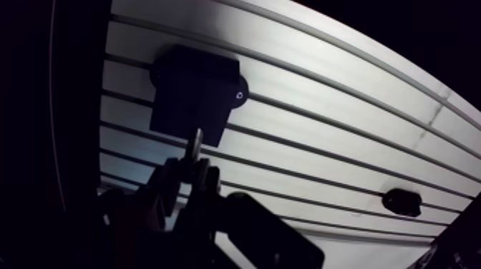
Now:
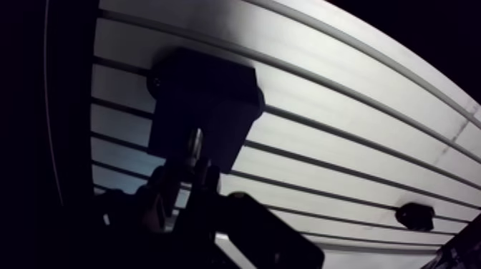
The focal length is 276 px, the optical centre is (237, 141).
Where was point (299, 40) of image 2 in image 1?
[276, 36]
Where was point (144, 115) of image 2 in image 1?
[146, 104]
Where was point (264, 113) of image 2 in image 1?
[248, 100]
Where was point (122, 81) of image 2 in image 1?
[128, 75]
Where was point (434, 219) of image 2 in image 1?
[422, 207]
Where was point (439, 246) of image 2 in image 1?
[433, 238]
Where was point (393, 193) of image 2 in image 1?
[377, 178]
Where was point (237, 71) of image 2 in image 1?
[223, 63]
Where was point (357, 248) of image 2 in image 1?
[348, 236]
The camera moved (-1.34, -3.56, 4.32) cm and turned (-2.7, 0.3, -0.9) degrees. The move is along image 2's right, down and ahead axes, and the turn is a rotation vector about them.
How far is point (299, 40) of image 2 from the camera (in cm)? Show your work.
In image 1: (276, 36)
Lens distortion: too large to triangulate
Estimated depth ≈ 23.4 cm
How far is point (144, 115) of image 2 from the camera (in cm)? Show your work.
In image 1: (146, 104)
Lens distortion: too large to triangulate
Estimated depth ≈ 29.0 cm
